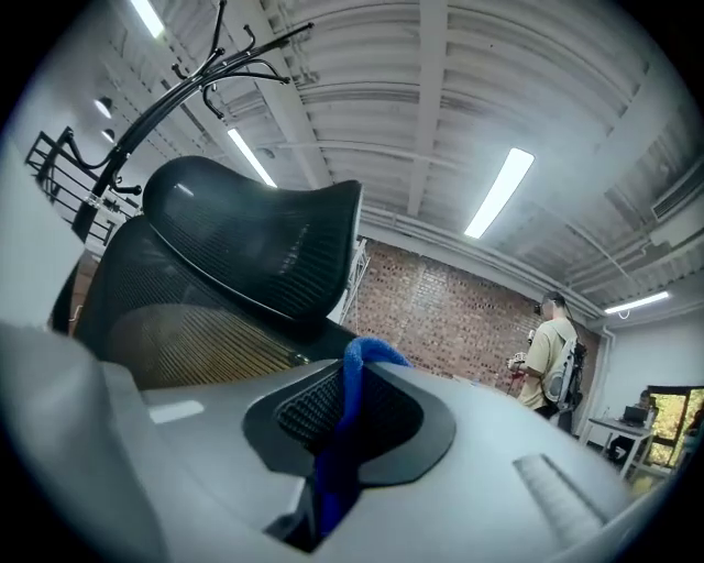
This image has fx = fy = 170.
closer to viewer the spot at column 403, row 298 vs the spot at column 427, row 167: the spot at column 427, row 167
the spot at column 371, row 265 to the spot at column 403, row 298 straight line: 0.74 m
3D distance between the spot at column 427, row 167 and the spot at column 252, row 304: 2.03 m
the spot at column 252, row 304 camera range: 0.14 m
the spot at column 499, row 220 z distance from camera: 1.83 m
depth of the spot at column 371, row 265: 2.73 m
